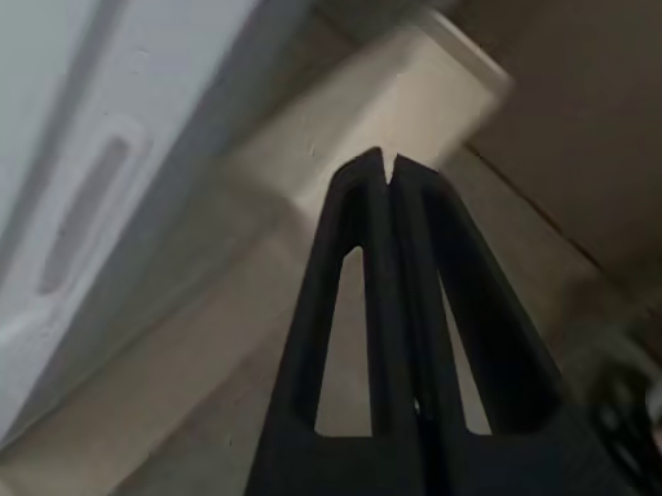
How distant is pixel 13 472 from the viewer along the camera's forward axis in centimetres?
53.3

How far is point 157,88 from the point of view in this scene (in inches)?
11.88

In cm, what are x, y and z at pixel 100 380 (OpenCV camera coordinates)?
(-16.3, 9.3, 59.7)

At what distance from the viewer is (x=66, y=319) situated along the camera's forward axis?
1.314 ft

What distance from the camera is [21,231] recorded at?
0.388 m

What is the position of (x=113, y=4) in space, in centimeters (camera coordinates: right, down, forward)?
(-7.6, -8.5, 29.2)

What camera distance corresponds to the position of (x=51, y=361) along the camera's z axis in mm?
429

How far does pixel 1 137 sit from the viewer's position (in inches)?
14.00

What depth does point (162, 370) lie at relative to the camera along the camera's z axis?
62.9cm

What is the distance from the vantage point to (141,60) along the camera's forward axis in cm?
29.9

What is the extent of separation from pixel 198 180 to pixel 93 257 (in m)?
0.059

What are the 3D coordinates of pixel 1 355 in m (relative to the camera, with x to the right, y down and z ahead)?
(-0.175, 0.057, 0.447)

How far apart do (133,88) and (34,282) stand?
13.7 centimetres

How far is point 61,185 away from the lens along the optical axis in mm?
357

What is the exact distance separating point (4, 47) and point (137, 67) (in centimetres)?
6.7
